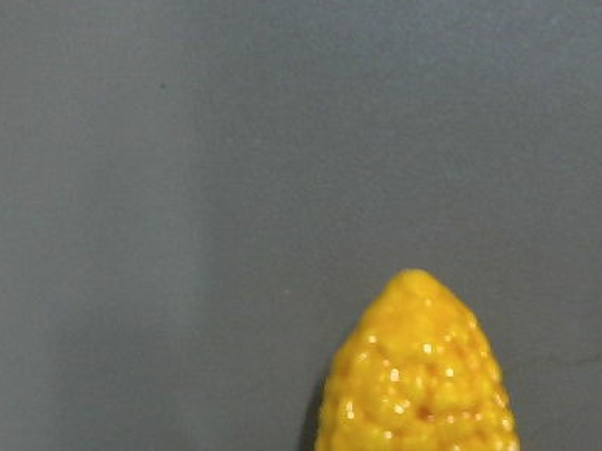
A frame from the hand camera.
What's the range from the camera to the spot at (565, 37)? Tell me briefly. About 14.7 cm from the camera.
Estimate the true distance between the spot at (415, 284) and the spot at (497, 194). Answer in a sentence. They're about 3.0 cm apart.
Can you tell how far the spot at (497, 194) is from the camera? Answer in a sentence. That's 15.0 cm.
